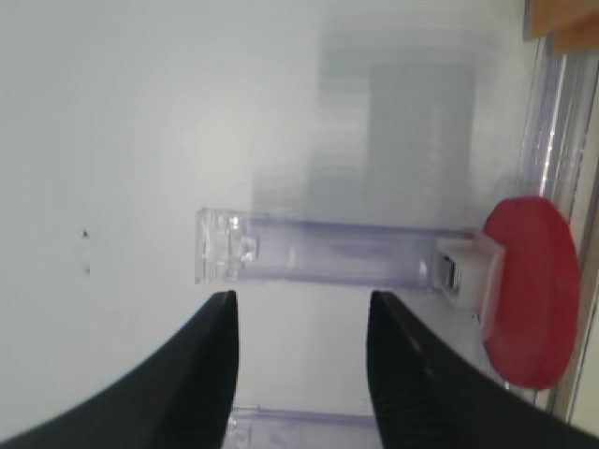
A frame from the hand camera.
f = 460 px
Find the distance between the tomato slice located at (529, 291) and the camera.
0.181 m
is the tomato slice located at (529, 291) left of the jaws
No
